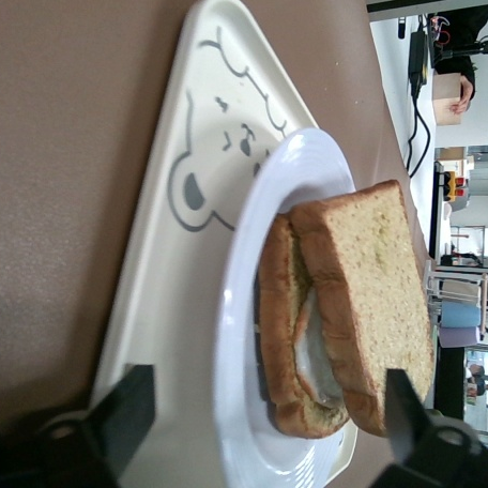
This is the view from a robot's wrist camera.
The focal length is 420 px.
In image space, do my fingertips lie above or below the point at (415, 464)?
above

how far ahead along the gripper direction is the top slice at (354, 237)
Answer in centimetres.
4.9 cm

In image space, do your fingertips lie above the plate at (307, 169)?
no

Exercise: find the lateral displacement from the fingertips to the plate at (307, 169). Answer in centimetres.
1.6 cm right

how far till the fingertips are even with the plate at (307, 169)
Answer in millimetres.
56 mm

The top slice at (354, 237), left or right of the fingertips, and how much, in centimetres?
4.0 cm right

